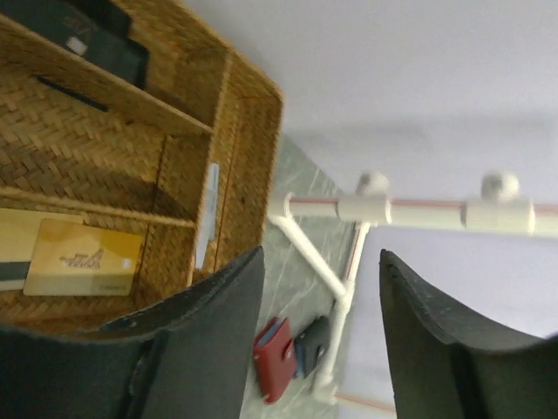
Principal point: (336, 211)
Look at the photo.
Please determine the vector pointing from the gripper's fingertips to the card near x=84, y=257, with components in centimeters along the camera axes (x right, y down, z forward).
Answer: (-19.2, 1.8, 14.3)
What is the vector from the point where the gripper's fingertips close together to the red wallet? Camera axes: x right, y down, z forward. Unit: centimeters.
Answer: (-8.3, 18.8, 38.7)
